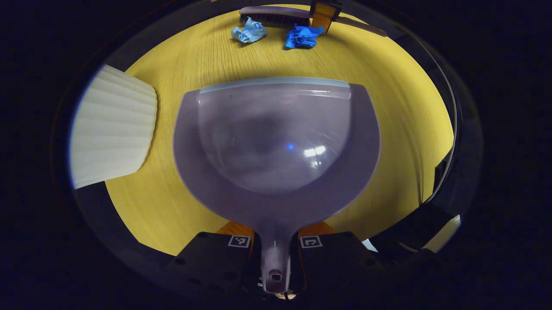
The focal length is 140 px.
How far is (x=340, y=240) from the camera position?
0.065 m

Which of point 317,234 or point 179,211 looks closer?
point 317,234

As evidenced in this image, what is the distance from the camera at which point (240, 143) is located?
0.466ft

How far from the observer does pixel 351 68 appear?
15.2 centimetres

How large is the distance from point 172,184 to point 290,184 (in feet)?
0.552

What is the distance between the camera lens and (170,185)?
157 millimetres

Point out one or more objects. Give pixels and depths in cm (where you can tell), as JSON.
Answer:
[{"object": "dustpan", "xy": [276, 137], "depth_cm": 14.1}, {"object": "garbage bin", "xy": [112, 129]}, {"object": "dark blue wad", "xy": [303, 36]}, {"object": "table", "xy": [388, 107], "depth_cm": 15.9}, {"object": "pale blue wad", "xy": [248, 32]}, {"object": "broom", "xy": [276, 15]}]

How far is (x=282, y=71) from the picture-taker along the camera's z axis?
0.153m

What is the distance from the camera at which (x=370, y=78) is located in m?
0.154

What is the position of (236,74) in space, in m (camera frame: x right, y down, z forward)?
(-0.053, -0.128, 0.152)

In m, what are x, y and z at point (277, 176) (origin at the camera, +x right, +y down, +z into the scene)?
(0.002, 0.024, 0.141)

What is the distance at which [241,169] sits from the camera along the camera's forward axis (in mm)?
142

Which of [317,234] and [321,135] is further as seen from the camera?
[321,135]

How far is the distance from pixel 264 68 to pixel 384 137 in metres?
0.209

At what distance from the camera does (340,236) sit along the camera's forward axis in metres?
0.070

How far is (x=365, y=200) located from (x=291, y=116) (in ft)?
0.568

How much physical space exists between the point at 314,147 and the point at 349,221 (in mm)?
148
